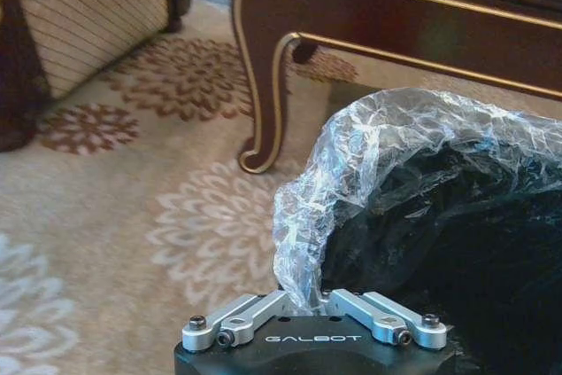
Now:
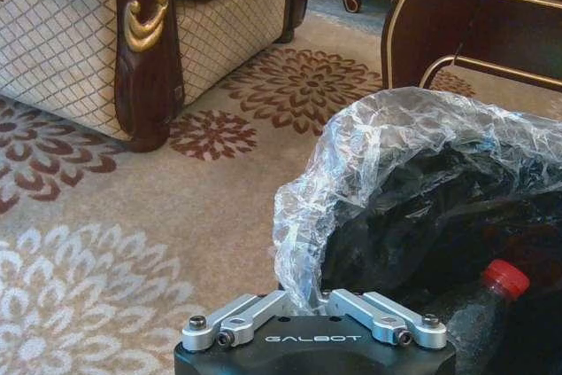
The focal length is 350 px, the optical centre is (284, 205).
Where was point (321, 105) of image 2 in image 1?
[208, 92]
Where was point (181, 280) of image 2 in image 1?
[49, 277]
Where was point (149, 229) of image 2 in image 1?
[11, 230]
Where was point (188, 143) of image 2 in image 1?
[60, 138]
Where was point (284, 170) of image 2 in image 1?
[167, 158]
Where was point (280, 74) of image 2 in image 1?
[166, 63]
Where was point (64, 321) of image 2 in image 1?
out of view
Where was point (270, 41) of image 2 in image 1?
[153, 30]
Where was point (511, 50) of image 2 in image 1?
[342, 25]
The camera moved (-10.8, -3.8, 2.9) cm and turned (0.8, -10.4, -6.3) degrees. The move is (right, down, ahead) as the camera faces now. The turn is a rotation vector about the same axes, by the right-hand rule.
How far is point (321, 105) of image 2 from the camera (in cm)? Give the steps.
Match in image 1: (208, 92)
Lens distortion: small
Without the rotation = (208, 92) rotated by (-0.8, 10.4, 6.3) degrees = (285, 95)
Shift in x = 285 - 321 = -36 px
Pixels from centre = 285 - 284 = 1 px
Depth = (focal length * move right - pixels from centre * move ahead) / shift = (350 * (-10.8) - 1 * 2.9) / (-36) = (-3780 - 2.9) / (-36) = -3782.9 / (-36) = 105.1 cm
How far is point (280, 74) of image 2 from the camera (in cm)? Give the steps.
Match in image 1: (166, 63)
Lens distortion: small
Without the rotation = (166, 63) rotated by (-0.8, 10.4, 6.3) degrees = (249, 66)
Shift in x = 249 - 280 = -31 px
Pixels from centre = 249 - 284 = -35 px
Depth = (focal length * move right - pixels from centre * move ahead) / shift = (350 * (-10.8) - (-35) * 2.9) / (-31) = (-3780 - (-101.5)) / (-31) = -3678.5 / (-31) = 118.7 cm
